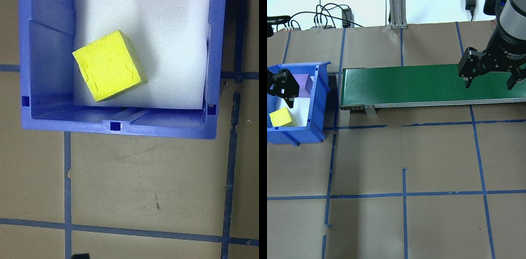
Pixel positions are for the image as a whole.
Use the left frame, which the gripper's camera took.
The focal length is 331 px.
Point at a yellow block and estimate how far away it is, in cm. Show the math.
Position in the image: (109, 65)
Edge pixels: (98, 38), (121, 93)
Size in pixels = √((121 - 98)² + (93 - 38)²) = 60 px
Actual size ≈ 6.4 cm
Depth = focal length × actual size / size in pixels = 331 × 6.4 / 60 = 35.3 cm
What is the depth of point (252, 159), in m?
0.45
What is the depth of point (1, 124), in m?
0.49
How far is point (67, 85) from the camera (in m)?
0.42
